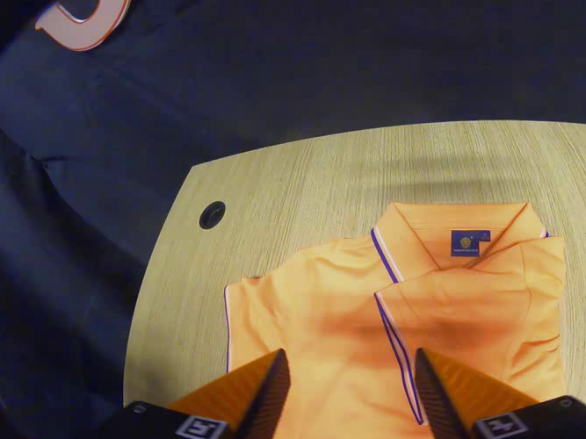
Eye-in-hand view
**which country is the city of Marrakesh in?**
Morocco

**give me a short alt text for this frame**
Partly folded orange polo on a wooden table

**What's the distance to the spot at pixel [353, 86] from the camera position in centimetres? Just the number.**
32.6

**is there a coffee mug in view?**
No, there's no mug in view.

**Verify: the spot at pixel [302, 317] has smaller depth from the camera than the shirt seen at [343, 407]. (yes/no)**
no

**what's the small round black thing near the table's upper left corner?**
Probably a cable grommet

